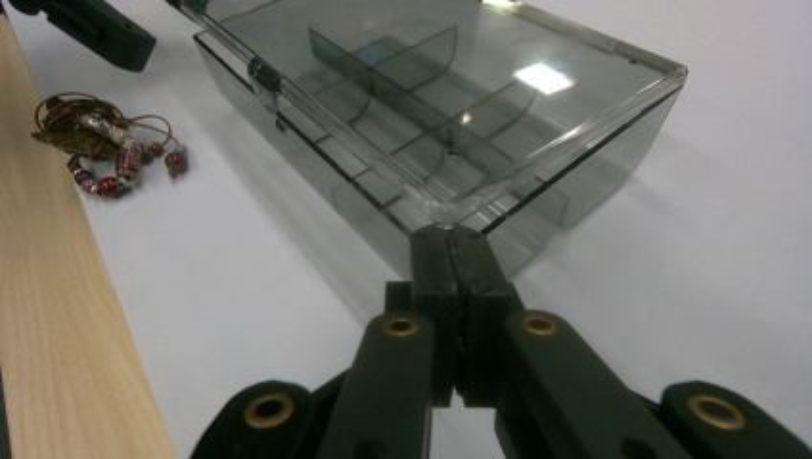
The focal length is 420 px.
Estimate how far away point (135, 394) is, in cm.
16.1
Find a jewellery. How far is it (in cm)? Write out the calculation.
Location: (83, 125)
Edge pixels: (38, 129), (183, 172)
Span in the image = sqrt((183 - 38)^2 + (172 - 129)^2) = 151 px
Actual span ≈ 7.5 cm
Depth = focal length * actual span / span in the image = 420 * 7.5 / 151 = 20.9 cm
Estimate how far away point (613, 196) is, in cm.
18.2
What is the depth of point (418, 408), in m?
0.052
